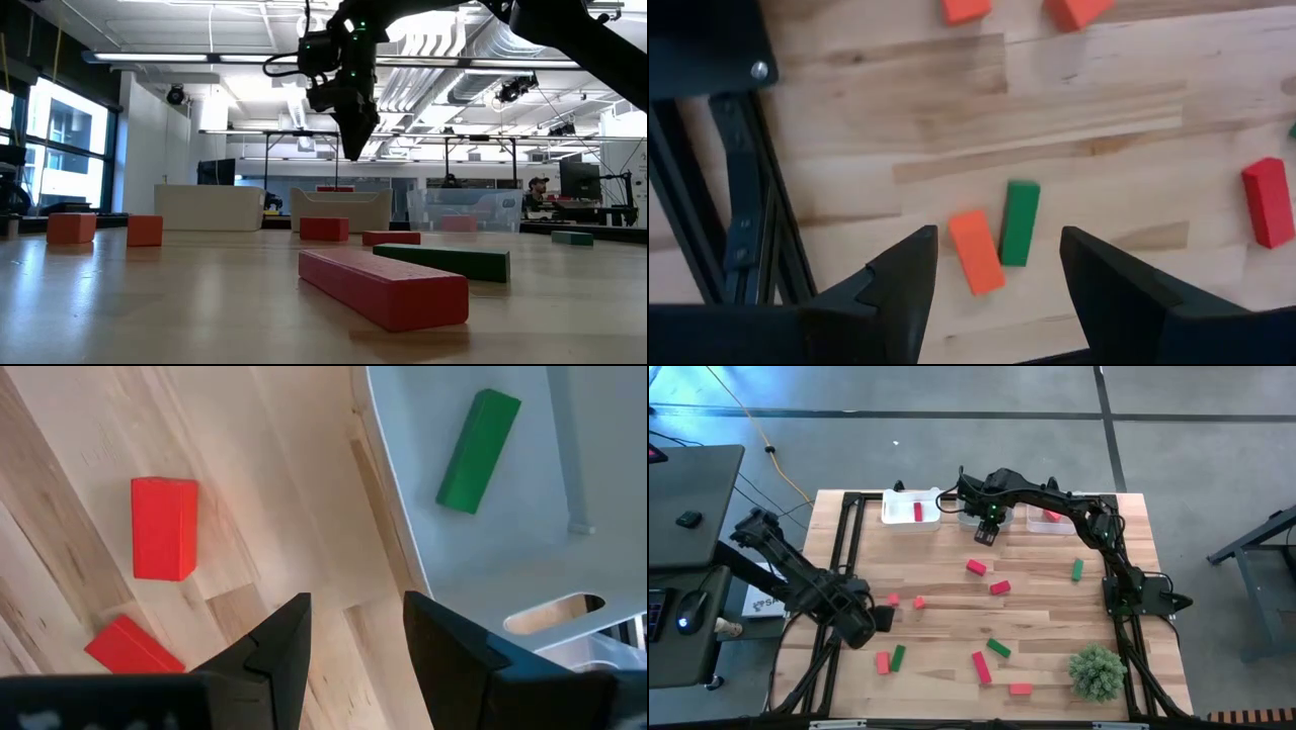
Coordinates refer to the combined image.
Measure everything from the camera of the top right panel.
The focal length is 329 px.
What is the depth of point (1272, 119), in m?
0.290
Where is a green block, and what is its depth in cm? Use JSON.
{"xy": [1018, 223], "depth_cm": 27.8}
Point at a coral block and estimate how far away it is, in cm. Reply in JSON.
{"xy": [976, 250], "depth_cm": 26.3}
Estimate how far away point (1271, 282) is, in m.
0.354
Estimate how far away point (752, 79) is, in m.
0.200
